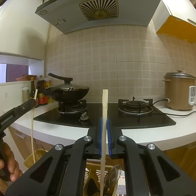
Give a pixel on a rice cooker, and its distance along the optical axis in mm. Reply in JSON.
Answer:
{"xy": [179, 92], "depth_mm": 408}

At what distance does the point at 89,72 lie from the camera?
2.778 ft

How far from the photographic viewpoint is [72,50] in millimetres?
845

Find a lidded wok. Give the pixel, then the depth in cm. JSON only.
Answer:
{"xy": [69, 92], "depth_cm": 48.8}

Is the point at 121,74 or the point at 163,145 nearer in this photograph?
the point at 163,145

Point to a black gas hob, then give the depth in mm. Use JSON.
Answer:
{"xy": [115, 116], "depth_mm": 450}

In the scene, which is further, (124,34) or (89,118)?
(124,34)

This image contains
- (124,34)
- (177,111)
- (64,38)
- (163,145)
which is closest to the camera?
(163,145)

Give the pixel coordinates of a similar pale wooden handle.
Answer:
(104, 102)

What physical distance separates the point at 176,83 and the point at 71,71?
0.91m

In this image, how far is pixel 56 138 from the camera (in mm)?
295

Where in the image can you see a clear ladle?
(112, 176)

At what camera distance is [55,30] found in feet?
2.75

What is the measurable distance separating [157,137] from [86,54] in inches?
33.76

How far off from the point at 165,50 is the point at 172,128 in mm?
792

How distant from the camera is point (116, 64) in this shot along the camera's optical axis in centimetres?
78.3

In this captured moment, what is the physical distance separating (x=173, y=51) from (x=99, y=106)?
928 mm

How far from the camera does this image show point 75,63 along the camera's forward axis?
861 mm

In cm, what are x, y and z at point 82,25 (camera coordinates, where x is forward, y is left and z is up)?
(73.2, 18.0, 73.5)

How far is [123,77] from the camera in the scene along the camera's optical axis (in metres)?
0.79

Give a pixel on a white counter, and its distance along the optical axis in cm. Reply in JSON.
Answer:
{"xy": [180, 129], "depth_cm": 23.4}

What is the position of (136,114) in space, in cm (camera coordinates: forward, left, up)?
(44.6, -19.8, -8.7)

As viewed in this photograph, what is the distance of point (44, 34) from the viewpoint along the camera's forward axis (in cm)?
80.0
